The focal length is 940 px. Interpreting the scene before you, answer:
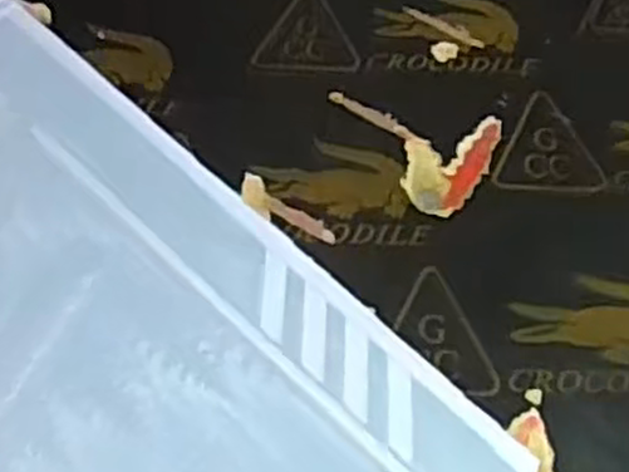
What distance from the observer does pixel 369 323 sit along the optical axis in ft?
1.919

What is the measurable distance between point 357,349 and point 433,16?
274 millimetres

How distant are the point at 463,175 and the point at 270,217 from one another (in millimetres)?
135

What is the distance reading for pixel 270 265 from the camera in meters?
0.604

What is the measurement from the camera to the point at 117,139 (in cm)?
65.2

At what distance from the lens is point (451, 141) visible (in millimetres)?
648

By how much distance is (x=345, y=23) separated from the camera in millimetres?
700

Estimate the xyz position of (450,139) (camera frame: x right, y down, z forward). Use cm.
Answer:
(9.6, -6.8, 64.9)

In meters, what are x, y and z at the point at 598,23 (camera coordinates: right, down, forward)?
(0.221, -0.165, 0.705)

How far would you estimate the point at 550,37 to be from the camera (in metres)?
0.697

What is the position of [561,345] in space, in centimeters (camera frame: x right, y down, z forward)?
(15.3, 6.7, 57.7)

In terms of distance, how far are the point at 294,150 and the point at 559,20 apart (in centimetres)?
23.6

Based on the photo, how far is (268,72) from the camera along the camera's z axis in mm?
680

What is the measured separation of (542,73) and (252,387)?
1.020 feet

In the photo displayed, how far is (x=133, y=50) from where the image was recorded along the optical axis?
69.2 centimetres

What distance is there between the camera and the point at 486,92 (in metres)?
0.669

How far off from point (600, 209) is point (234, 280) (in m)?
0.249
